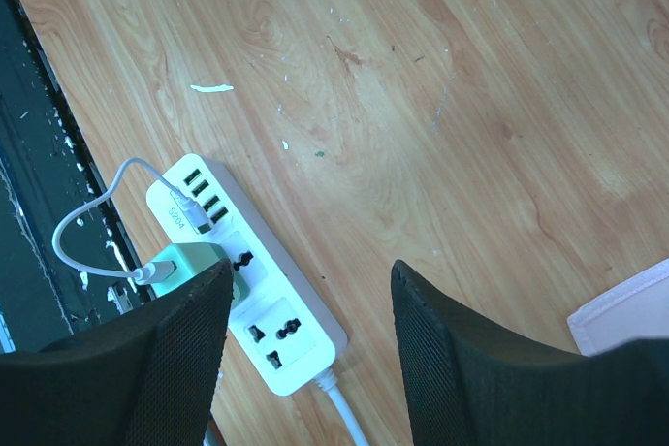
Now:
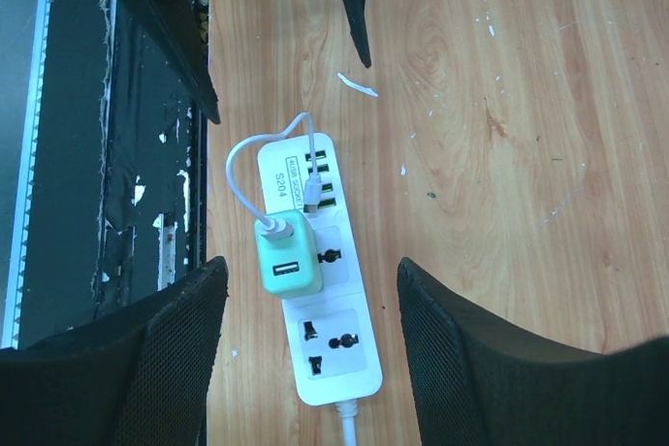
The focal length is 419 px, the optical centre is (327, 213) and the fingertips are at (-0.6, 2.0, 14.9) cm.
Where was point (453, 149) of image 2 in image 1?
[320, 101]
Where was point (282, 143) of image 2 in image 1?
[162, 179]
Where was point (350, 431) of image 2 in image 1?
[339, 400]
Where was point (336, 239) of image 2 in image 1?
[242, 243]
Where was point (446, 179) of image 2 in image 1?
[326, 132]
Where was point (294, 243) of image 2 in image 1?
[181, 274]
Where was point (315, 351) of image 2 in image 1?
[269, 348]
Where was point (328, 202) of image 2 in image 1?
[222, 212]
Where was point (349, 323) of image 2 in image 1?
[285, 310]
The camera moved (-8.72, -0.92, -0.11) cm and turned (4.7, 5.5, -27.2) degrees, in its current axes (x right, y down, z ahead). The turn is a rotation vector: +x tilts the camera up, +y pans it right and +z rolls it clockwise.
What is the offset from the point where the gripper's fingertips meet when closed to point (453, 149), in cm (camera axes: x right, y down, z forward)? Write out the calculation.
In image 1: (320, 101)
Lens distortion: small
With the camera's turn undone = (320, 101) rotated by (-4.7, -5.5, 27.2) degrees = (325, 136)
Shift in x = 325 - 453 = -128 px
Pixels from centre = 325 - 327 = -2 px
Depth = (focal length * move right - pixels from centre * move ahead) / shift = (419 * (-8.72) - (-2) * (-0.11)) / (-128) = (-3653.68 - 0.22) / (-128) = -3653.9 / (-128) = 28.5 cm
Right of the camera = (x - centre x) * depth / focal length = (453 - 327) * 28.5 / 419 = 8.6 cm
Down from the camera = (y - centre y) * depth / focal length = (149 - 213) * 28.5 / 419 = -4.4 cm
Offset = (right, down, depth) - fingertips = (8.6, -4.4, 28.5) - (-0.6, 2.0, 14.9) = (9.2, -6.4, 13.6) cm
Between the fingers? no
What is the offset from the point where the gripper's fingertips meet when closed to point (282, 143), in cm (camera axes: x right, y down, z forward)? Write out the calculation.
In image 1: (162, 179)
Lens distortion: small
With the camera's turn undone = (162, 179) rotated by (-4.7, -5.5, 27.2) degrees = (145, 128)
Shift in x = 145 - 282 = -137 px
Pixels from centre = 145 - 327 = -182 px
Depth = (focal length * move right - pixels from centre * move ahead) / shift = (419 * (-8.72) - (-182) * (-0.11)) / (-137) = (-3653.68 - 20.02) / (-137) = -3673.7 / (-137) = 26.8 cm
Right of the camera = (x - centre x) * depth / focal length = (282 - 327) * 26.8 / 419 = -2.9 cm
Down from the camera = (y - centre y) * depth / focal length = (143 - 213) * 26.8 / 419 = -4.5 cm
Offset = (right, down, depth) - fingertips = (-2.9, -4.5, 26.8) - (-0.6, 2.0, 14.9) = (-2.3, -6.5, 11.9) cm
Between the fingers? no
